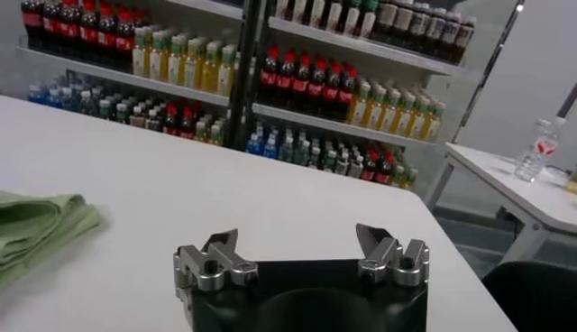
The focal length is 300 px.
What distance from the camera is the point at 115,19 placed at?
1223mm

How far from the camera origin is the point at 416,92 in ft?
4.84

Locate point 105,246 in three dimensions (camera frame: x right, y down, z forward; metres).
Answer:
(-0.216, 0.092, 0.341)

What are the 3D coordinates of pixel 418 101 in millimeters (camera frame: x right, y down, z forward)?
(594, -306, 1374)

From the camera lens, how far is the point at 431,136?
56.40 inches

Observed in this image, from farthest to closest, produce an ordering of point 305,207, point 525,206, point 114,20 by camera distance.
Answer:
1. point 114,20
2. point 525,206
3. point 305,207

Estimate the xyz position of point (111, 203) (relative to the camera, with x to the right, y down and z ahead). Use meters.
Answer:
(-0.252, 0.051, 0.409)

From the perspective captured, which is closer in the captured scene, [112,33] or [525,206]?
[525,206]

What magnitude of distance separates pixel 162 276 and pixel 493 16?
1.50m

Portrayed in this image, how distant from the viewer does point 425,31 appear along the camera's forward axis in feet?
4.18

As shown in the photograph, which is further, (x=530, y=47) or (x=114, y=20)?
(x=530, y=47)

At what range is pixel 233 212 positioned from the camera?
1.502 ft

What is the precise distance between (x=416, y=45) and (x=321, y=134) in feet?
2.06

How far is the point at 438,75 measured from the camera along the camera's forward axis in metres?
1.55

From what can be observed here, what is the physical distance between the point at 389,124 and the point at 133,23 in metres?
1.22

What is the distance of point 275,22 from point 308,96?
1.122ft

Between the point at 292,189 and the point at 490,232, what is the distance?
249.5 cm

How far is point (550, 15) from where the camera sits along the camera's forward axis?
175.5 cm

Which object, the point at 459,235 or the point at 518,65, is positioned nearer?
the point at 518,65

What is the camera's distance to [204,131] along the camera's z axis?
1.40m

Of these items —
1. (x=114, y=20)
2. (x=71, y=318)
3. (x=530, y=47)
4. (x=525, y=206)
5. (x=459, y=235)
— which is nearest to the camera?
(x=71, y=318)

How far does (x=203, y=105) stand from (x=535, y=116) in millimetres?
2195

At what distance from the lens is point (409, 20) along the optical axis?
4.099 feet
